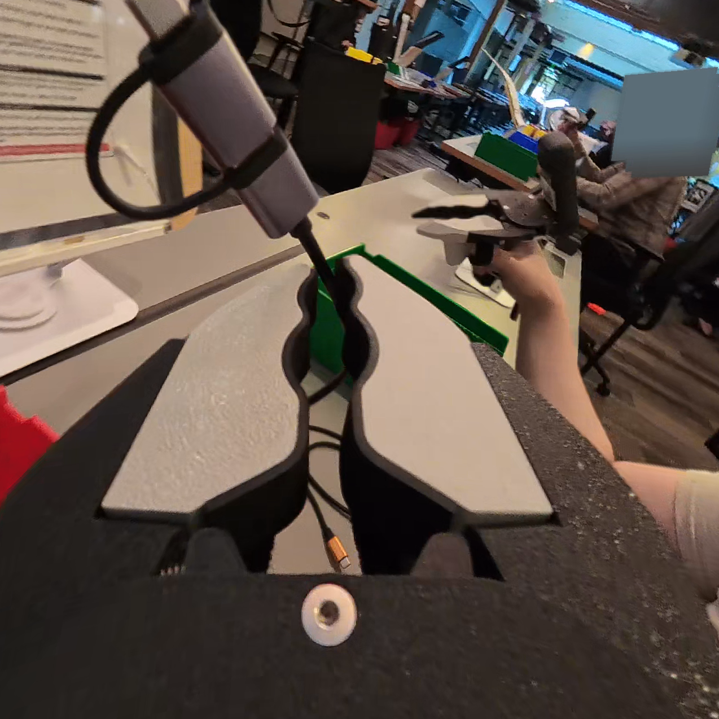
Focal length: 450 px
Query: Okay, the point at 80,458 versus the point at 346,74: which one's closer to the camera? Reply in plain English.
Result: The nearer one is the point at 80,458.
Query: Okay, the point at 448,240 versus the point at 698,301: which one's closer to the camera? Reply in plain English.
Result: The nearer one is the point at 448,240.
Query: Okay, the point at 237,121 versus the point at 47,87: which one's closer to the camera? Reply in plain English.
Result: The nearer one is the point at 237,121.
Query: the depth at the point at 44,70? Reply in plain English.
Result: 0.312 meters or so.
